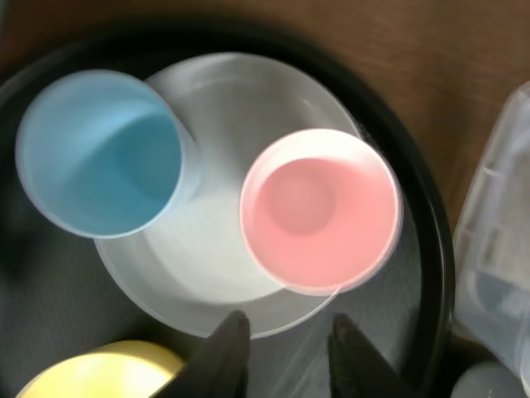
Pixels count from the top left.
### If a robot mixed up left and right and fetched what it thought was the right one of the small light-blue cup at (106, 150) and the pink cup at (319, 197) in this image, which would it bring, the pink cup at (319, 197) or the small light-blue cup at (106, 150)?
The small light-blue cup

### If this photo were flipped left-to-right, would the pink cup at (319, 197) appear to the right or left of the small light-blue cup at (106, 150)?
Left

